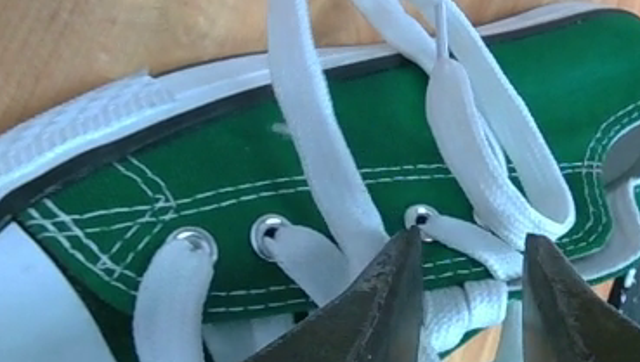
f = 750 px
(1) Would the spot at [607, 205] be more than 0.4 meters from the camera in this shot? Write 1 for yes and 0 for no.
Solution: 0
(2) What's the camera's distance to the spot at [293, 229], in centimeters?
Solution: Approximately 15.4 centimeters.
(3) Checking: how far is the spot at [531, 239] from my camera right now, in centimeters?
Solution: Roughly 13.7 centimeters.
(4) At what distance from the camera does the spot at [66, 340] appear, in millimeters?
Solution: The depth is 137 millimeters.
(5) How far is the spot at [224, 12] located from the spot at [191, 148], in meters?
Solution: Around 0.046 meters.
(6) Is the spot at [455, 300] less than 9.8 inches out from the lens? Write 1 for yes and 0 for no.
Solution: 1
